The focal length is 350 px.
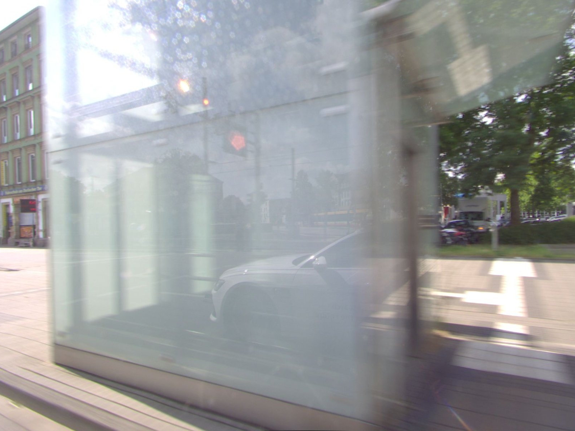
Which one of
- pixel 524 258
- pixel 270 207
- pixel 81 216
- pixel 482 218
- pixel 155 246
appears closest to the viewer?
pixel 270 207

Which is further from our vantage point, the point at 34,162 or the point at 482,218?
the point at 34,162

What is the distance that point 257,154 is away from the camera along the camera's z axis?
7.97 ft

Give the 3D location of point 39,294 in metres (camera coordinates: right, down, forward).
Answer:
(-5.53, 1.71, 8.13)

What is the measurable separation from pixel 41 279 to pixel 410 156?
36.8 feet

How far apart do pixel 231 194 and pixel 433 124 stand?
271 cm

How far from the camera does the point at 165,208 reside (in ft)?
9.42

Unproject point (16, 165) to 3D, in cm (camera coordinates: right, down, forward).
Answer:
(-2255, -398, 3060)

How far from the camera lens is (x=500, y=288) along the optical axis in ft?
23.1

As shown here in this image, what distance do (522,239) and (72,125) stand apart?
21.4 metres

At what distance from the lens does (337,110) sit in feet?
6.89

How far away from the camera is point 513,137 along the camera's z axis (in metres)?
12.1

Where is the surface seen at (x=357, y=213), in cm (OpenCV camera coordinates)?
(42, -1, 208)

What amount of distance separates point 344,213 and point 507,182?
12874 millimetres

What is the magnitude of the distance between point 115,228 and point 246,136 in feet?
5.13

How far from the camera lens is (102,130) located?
328cm

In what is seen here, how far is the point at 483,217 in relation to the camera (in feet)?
87.8

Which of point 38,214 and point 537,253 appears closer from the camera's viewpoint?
point 537,253

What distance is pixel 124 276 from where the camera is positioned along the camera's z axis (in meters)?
3.09

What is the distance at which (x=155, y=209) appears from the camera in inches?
116

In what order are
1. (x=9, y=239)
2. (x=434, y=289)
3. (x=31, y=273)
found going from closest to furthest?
(x=434, y=289) < (x=31, y=273) < (x=9, y=239)

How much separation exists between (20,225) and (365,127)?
120 feet

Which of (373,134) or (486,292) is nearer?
(373,134)
